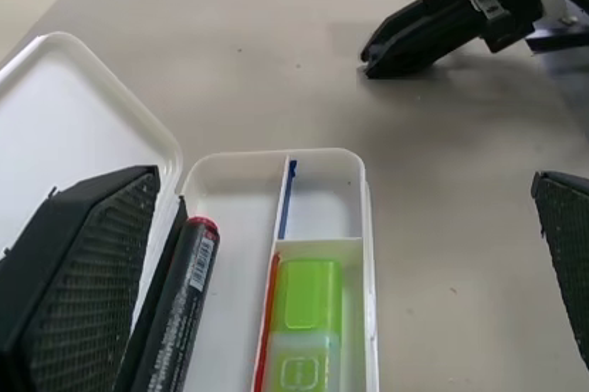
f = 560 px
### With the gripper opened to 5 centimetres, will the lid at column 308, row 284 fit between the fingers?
yes

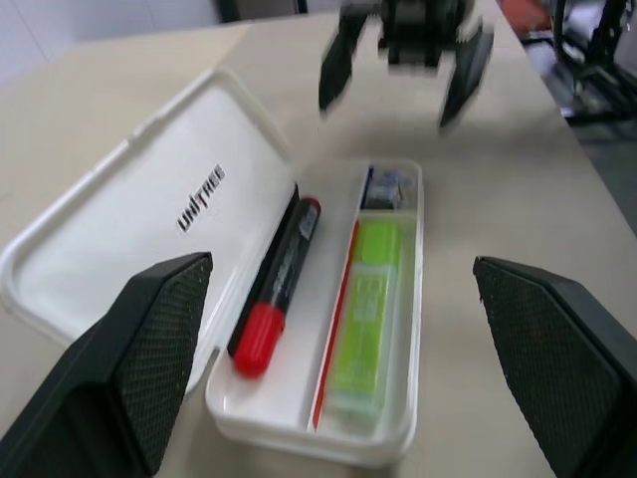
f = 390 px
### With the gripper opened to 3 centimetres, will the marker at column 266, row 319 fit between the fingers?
yes

